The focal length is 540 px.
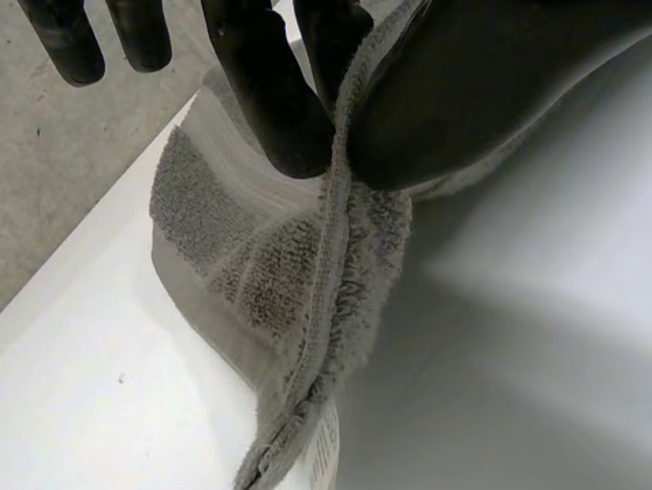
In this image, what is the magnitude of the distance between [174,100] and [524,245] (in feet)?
1.854

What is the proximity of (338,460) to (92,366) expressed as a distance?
212 millimetres

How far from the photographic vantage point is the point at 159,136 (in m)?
0.637

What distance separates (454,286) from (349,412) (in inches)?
2.25

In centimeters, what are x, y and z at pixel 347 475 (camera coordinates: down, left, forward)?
(7.2, -0.7, 17.1)

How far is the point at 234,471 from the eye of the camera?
0.671 feet

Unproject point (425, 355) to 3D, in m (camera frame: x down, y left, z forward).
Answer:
(0.037, -0.033, 0.181)

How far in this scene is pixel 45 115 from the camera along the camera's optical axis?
0.580 m

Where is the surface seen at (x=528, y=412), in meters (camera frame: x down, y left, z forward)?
(0.045, -0.055, 0.149)

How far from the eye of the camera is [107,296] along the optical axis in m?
0.385

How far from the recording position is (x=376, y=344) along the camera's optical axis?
0.198 meters

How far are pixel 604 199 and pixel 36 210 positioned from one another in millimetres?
593

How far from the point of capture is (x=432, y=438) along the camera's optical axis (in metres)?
0.161

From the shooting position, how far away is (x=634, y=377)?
0.453ft

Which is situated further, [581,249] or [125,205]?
[125,205]

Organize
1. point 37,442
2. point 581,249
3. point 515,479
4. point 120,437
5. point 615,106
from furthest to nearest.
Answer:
point 37,442, point 120,437, point 615,106, point 581,249, point 515,479

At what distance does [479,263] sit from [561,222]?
0.030m

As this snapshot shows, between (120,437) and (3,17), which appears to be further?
(3,17)

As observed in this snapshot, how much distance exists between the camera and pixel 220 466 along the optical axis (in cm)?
21.1

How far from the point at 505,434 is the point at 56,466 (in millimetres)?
242

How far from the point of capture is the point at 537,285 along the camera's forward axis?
0.172m

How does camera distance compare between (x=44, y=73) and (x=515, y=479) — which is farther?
(x=44, y=73)

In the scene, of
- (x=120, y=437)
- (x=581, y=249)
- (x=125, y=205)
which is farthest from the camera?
(x=125, y=205)
